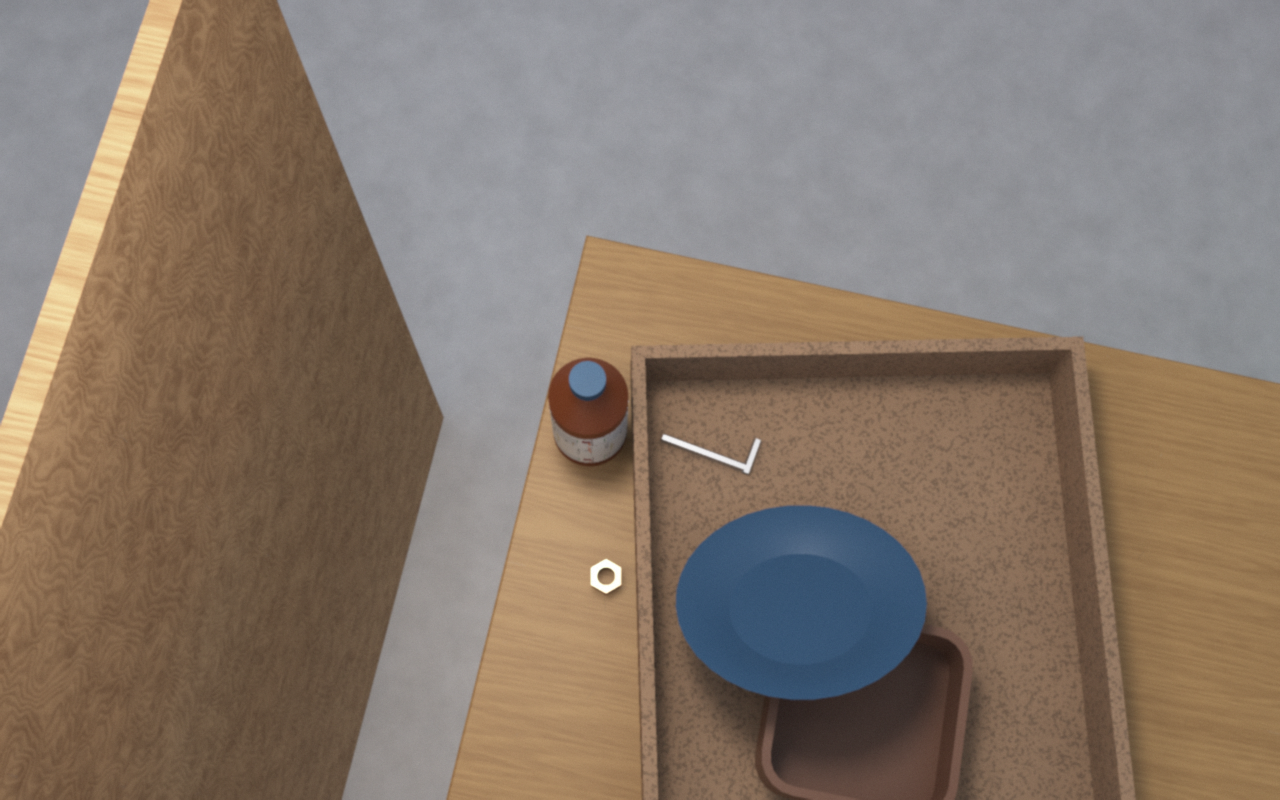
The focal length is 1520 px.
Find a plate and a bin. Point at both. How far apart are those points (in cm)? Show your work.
Plate: at (801, 602), depth ≈ 128.4 cm
Bin: at (875, 732), depth ≈ 131.5 cm
Offset across the image ≈ 13.5 cm
Depth offset = 131.5 - 128.4 = 3.1 cm
Straight-line distance = sqrt(offset across the image^2 + depth offset^2) = sqrt(13.5^2 + 3.1^2) = 13.9 cm
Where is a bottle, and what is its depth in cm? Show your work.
Position in the image: (589, 411)
Edge pixels: (550, 412), (627, 412)
Size in pixels = 627 - 550 = 77 px
Real size ≈ 6.4 cm
Distance from the camera = focal length * real size / size in pixels = 1520 * 6.4 / 77 = 126.3 cm
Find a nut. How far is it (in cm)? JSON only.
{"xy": [609, 567], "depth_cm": 134.3}
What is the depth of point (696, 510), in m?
1.369
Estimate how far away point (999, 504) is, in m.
1.375
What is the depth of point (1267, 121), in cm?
247.3
